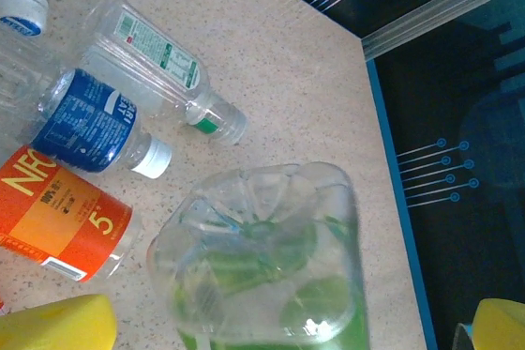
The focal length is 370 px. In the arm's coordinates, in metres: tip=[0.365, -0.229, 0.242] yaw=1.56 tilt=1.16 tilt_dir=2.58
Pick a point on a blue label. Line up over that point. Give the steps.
Blue label: pixel (86, 130)
Spot straight below the gripper: (20, 330)
Error right in the image: about -0.010 m, ignoring height (the point only appears right of the landing spot because of the viewpoint)
Error up in the image: about 0.120 m
Image right, in the arm's axes = (cos(yaw), sin(yaw)) = (cos(1.56), sin(1.56)) = (0.011, 1.000)
Image up, in the arm's axes = (-sin(yaw), cos(yaw)) = (-1.000, 0.011)
Move = error right * image right + error up * image up = -0.010 * (0.011, 1.000) + 0.120 * (-1.000, 0.011) = (-0.120, -0.009) m
New position = tip + move = (0.365, -0.229) + (-0.120, -0.009) = (0.245, -0.238) m
Distance to move = sqrt((-0.120)^2 + (-0.009)^2) = 0.120 m
Lined up already (within 0.02 m)? 0.120 >= 0.02, so no
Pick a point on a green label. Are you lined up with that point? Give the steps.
Green label: pixel (136, 34)
Spot straight below the gripper: (20, 330)
Error right in the image: about 0.004 m
Error up in the image: about 0.210 m
Image right, in the arm's axes = (cos(yaw), sin(yaw)) = (cos(1.56), sin(1.56)) = (0.011, 1.000)
Image up, in the arm's axes = (-sin(yaw), cos(yaw)) = (-1.000, 0.011)
Move = error right * image right + error up * image up = 0.004 * (0.011, 1.000) + 0.210 * (-1.000, 0.011) = (-0.210, 0.006) m
New position = tip + move = (0.365, -0.229) + (-0.210, 0.006) = (0.155, -0.223) m
Distance to move = sqrt((-0.210)^2 + 0.006^2) = 0.210 m
Lined up (within 0.02 m)? 0.210 >= 0.02, so no
